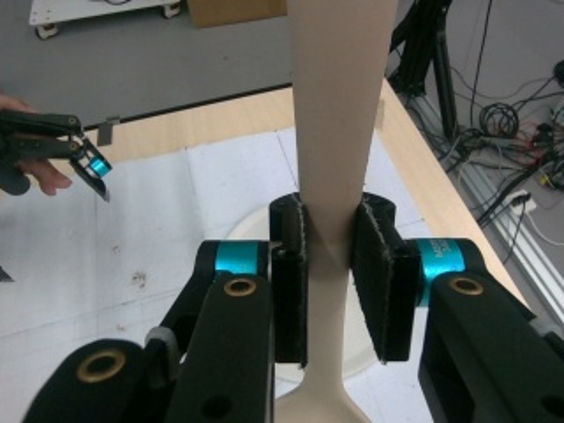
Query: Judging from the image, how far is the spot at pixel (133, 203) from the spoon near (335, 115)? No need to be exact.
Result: Roughly 46 centimetres.
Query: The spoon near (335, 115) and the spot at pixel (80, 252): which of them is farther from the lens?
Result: The spot at pixel (80, 252) is the farther one.
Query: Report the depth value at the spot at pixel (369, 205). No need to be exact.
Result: It's roughly 10 centimetres from the lens.
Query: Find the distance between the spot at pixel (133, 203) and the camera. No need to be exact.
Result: 49 centimetres.
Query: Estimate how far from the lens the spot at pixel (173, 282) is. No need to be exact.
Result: 43 centimetres or so.
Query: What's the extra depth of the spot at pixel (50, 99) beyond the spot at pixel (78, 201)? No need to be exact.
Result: Something like 107 centimetres.
